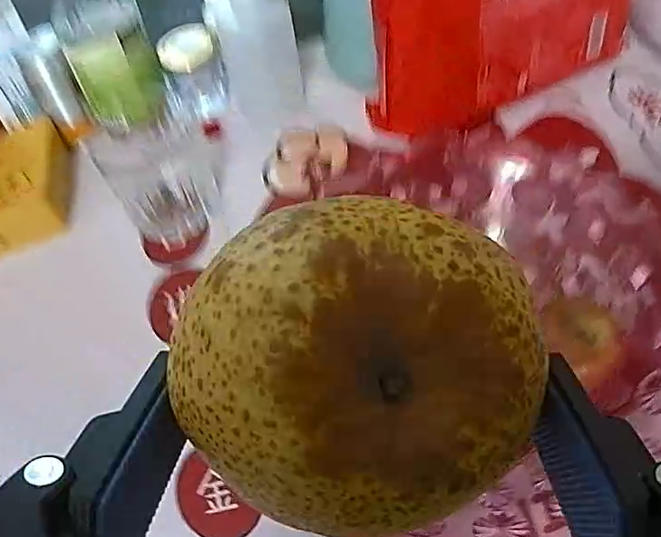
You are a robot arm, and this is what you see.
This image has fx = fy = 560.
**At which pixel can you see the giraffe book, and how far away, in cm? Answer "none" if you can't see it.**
none

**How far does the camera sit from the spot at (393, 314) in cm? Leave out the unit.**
7.7

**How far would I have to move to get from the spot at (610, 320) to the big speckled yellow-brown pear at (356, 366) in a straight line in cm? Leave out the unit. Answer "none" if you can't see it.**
25.6

